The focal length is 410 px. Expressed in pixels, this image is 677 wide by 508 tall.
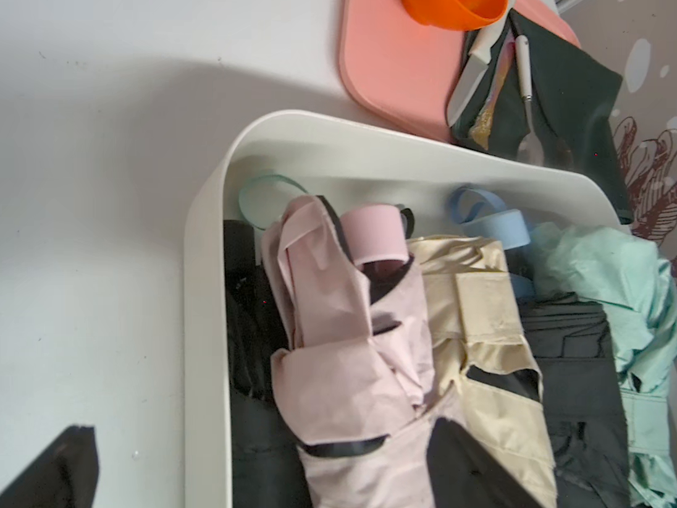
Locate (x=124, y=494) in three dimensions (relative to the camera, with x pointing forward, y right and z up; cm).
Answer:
(19.7, -10.3, -10.8)

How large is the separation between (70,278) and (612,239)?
314 mm

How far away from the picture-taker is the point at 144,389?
208 mm

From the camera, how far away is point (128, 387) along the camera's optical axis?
0.204 m

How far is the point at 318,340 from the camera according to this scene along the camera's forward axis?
6.36 inches

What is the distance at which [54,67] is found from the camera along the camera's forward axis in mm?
199

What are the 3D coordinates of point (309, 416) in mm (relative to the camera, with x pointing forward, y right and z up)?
(150, -11, -51)

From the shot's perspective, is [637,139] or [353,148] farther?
[637,139]

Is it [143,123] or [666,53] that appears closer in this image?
[143,123]

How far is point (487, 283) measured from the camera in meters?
0.233

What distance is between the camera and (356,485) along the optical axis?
0.157 m

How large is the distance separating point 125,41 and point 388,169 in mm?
189

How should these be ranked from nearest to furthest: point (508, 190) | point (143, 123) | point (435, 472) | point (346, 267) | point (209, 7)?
point (435, 472) → point (346, 267) → point (143, 123) → point (209, 7) → point (508, 190)

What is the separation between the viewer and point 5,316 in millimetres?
173

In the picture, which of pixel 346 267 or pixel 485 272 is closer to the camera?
pixel 346 267

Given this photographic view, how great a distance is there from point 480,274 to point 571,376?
88mm

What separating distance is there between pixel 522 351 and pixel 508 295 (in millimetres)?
27

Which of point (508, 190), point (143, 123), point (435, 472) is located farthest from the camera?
point (508, 190)

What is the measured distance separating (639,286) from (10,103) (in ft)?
1.253

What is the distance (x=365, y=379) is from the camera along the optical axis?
14.6 cm

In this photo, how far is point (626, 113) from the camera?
65.5 centimetres

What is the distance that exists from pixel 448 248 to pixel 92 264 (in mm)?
192

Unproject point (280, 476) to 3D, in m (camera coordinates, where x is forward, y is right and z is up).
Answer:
(0.176, -0.025, -0.082)
